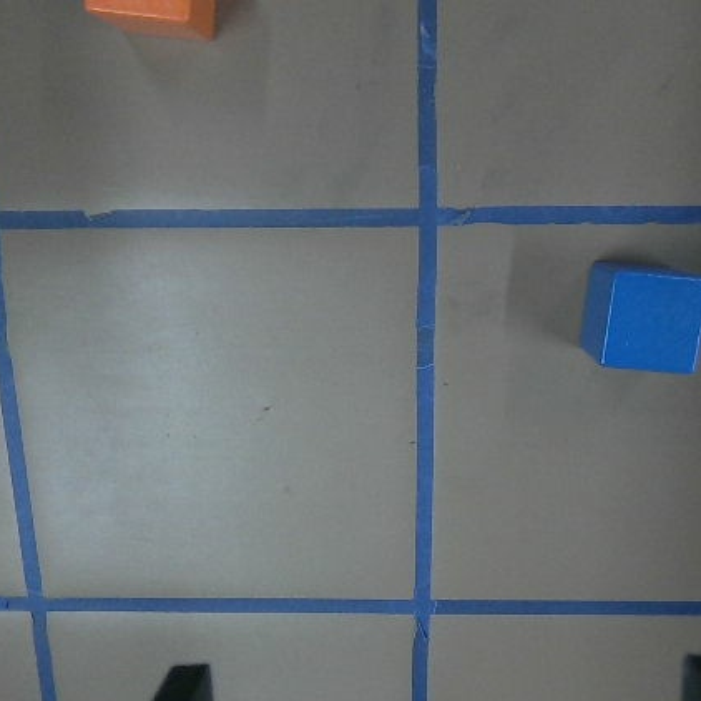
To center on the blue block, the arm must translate right.
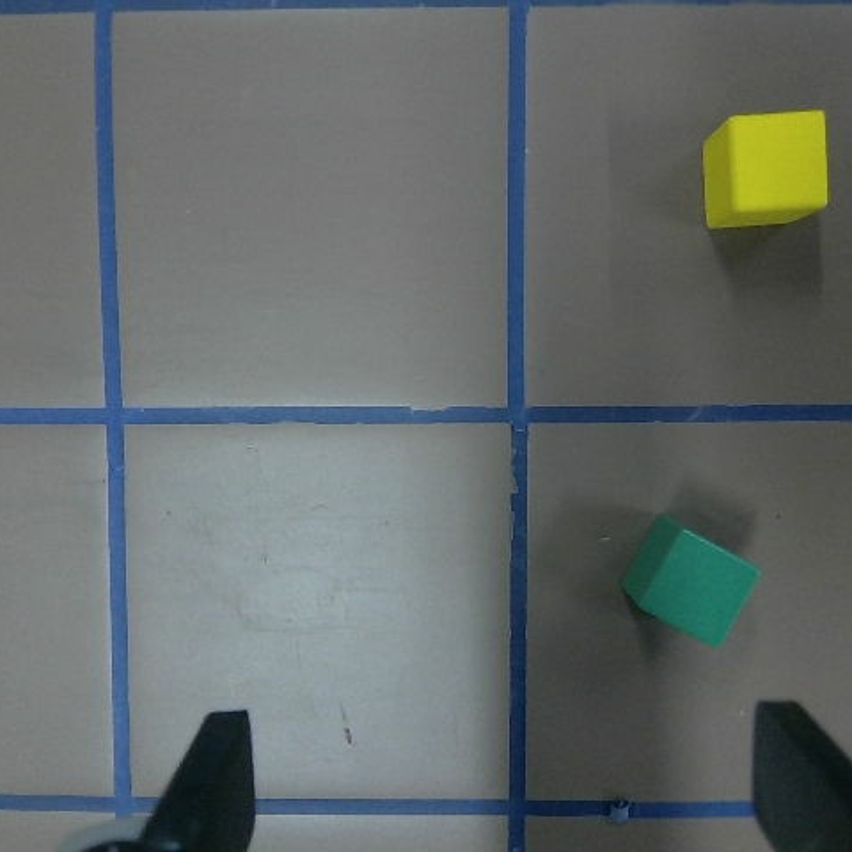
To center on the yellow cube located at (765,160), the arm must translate right.
